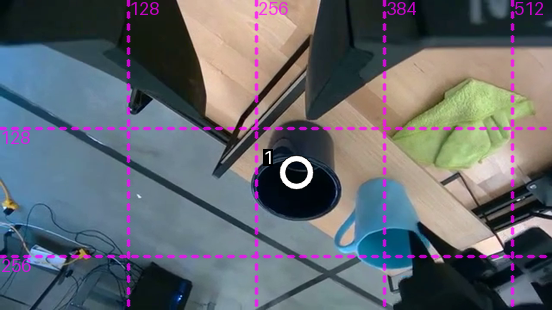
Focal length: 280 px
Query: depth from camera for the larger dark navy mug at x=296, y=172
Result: 393 millimeters
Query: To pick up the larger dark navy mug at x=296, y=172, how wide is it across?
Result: 94 millimeters
